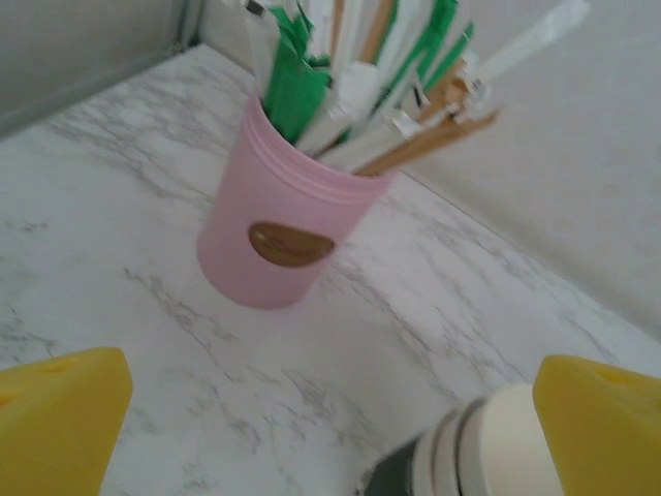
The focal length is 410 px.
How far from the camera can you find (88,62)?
0.430 meters

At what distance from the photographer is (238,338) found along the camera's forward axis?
0.305 metres

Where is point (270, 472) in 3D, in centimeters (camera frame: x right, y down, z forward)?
(-3.8, 14.6, 26.0)

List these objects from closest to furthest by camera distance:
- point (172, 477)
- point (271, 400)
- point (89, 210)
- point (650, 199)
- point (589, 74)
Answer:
point (172, 477) → point (271, 400) → point (89, 210) → point (589, 74) → point (650, 199)

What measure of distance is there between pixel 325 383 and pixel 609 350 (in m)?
0.407

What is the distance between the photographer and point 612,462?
70 millimetres

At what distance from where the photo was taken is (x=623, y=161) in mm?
463

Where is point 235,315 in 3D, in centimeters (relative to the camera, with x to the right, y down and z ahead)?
(-7.3, 5.4, 31.5)

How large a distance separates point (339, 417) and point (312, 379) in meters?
0.034

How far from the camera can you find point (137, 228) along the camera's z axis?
322mm

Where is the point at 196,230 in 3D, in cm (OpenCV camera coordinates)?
(-11.3, -1.3, 34.6)

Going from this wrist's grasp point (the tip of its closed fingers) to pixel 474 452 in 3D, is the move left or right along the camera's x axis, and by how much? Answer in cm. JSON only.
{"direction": "right", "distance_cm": 6.1}

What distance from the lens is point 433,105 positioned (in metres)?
0.217

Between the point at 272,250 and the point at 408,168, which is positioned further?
the point at 408,168

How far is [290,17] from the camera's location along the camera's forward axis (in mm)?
170

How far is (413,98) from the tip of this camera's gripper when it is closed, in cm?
13.7

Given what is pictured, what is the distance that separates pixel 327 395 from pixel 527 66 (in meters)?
0.400

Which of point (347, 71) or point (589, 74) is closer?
point (347, 71)

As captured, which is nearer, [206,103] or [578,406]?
[578,406]

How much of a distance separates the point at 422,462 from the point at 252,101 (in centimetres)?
21.1

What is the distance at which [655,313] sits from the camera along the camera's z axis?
0.574 m

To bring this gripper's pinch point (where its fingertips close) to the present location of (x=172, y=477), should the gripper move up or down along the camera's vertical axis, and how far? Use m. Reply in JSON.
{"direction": "down", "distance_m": 0.107}

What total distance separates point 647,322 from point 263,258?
601 mm

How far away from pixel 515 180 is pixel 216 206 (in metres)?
0.407

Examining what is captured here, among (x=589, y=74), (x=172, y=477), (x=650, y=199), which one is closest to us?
(x=172, y=477)

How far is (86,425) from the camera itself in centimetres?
8.0

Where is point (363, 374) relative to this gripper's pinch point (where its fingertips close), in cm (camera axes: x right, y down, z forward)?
(2.7, 7.6, 23.7)
